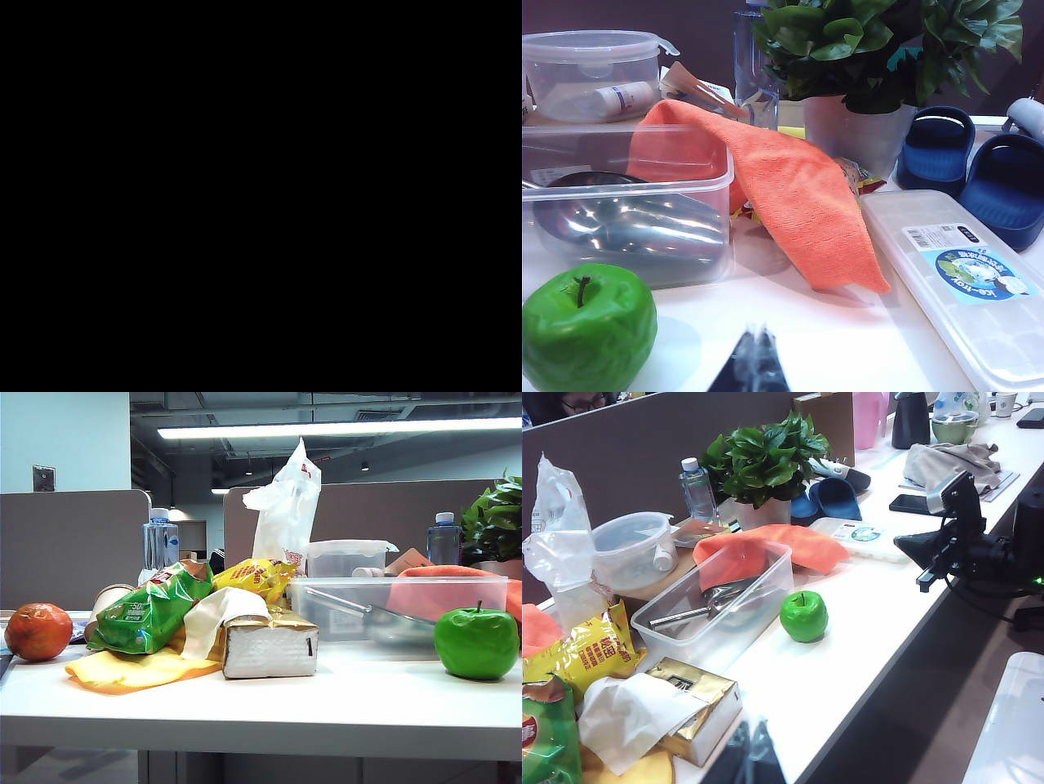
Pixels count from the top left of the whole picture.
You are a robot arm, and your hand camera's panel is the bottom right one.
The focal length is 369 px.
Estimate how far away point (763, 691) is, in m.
0.551
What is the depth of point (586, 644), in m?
0.503
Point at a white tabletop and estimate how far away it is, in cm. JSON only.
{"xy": [880, 604], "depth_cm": 67.0}
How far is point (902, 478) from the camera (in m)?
1.136
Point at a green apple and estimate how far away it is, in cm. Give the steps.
Position in the image: (803, 615)
Endpoints: (803, 590), (803, 642)
Apparent span = 642 − 590 = 52 px
Actual span ≈ 8.5 cm
Distance = focal length × actual span / apparent span = 369 × 8.5 / 52 = 60.3 cm
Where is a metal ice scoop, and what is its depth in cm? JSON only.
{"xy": [712, 601], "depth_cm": 67.3}
